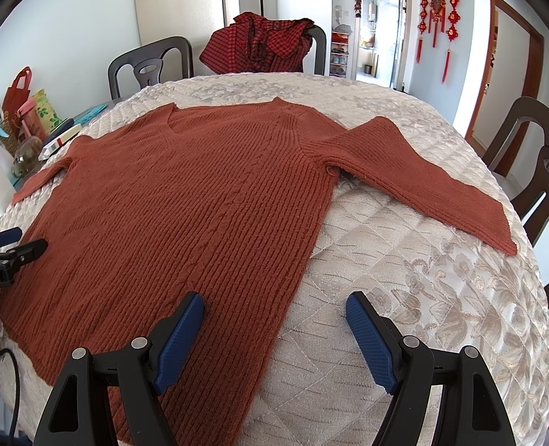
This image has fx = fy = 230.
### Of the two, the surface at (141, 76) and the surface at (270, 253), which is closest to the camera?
The surface at (270, 253)

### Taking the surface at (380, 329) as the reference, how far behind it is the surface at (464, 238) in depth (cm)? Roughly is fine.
6 cm

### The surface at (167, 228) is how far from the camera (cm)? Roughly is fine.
14 cm

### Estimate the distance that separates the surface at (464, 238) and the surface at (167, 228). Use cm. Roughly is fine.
23 cm

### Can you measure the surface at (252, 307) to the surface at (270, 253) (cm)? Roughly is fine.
3 cm

